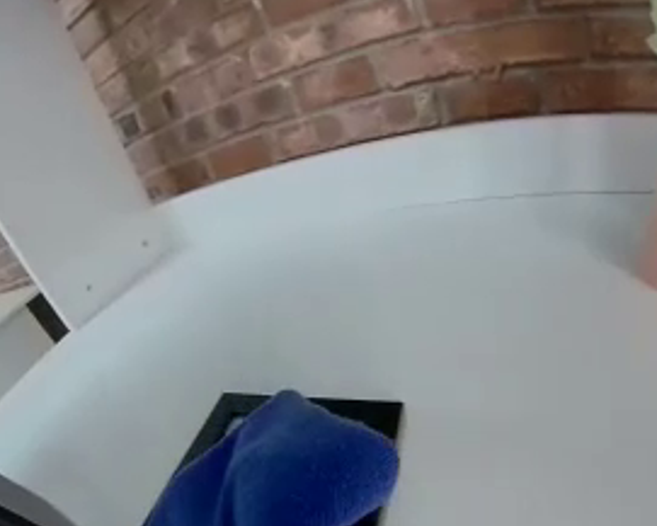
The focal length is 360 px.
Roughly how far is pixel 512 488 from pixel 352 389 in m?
0.102

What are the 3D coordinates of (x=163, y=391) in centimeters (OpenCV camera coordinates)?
(-12.5, 9.5, 24.9)

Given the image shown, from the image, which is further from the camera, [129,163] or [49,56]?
[129,163]

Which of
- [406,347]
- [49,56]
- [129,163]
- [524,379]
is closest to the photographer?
[524,379]

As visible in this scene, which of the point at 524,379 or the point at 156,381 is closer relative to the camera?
the point at 524,379

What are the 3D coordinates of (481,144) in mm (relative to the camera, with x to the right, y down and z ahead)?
(162, -129, 395)

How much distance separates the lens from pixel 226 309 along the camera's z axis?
34.0 centimetres

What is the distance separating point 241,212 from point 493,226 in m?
0.332

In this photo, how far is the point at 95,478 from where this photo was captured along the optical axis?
18.0 centimetres

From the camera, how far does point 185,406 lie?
22.7 centimetres

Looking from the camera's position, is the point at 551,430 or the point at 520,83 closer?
the point at 551,430

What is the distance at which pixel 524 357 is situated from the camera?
19.9 centimetres

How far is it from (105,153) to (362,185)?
15.08 inches

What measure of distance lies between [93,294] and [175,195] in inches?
10.14

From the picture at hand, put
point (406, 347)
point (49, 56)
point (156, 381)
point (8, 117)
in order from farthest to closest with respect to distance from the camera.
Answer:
point (49, 56) > point (8, 117) > point (156, 381) > point (406, 347)

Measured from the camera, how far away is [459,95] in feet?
1.481

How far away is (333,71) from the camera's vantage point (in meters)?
0.480

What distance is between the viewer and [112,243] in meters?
0.501

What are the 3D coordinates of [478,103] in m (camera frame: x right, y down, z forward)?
(0.183, -0.198, 0.448)

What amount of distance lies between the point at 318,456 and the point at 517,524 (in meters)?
0.092

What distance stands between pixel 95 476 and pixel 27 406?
0.188m

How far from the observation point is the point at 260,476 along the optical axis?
0.096 metres

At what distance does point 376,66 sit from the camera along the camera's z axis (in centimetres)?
46.3
